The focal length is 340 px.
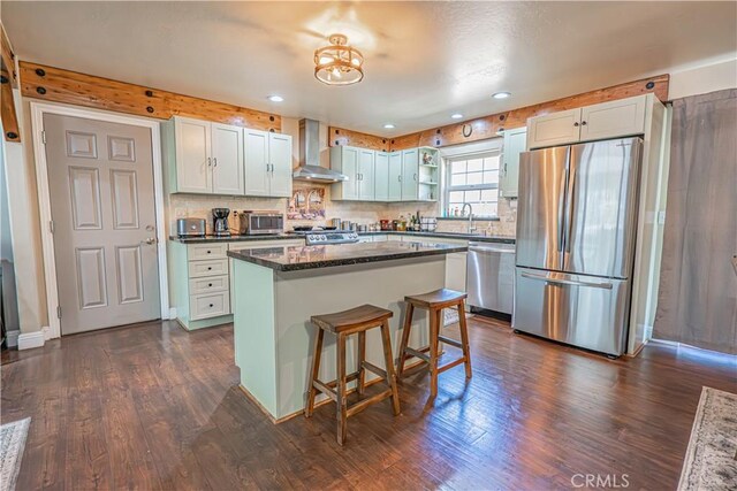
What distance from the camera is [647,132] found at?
280cm

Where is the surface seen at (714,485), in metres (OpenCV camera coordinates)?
(1.56, 1.08, 1.54)

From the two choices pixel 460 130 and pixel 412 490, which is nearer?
pixel 412 490

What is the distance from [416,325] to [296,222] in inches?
112

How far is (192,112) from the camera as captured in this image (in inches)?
155

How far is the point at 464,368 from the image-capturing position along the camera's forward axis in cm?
267

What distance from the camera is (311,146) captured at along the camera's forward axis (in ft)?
15.9

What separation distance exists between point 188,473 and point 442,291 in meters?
1.87

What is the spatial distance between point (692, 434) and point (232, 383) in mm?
2833

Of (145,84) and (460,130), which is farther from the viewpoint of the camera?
(460,130)

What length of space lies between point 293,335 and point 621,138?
122 inches

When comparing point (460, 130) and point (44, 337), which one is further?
point (460, 130)

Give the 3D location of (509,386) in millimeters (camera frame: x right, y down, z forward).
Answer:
(1002, 1006, 2424)

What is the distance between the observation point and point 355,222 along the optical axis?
5.73 m

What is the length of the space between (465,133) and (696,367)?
360 centimetres

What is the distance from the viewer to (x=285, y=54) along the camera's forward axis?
2.84 metres

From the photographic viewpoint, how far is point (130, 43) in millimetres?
2656

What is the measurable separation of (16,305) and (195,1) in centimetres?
306

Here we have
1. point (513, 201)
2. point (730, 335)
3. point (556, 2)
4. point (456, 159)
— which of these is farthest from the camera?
point (456, 159)

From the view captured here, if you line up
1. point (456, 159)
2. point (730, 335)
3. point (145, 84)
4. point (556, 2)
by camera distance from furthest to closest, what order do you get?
point (456, 159) → point (145, 84) → point (730, 335) → point (556, 2)

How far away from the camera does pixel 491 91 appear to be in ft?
12.0

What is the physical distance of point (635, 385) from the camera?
246cm

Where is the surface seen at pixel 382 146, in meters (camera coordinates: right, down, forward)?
(0.25, -1.75, 6.04)
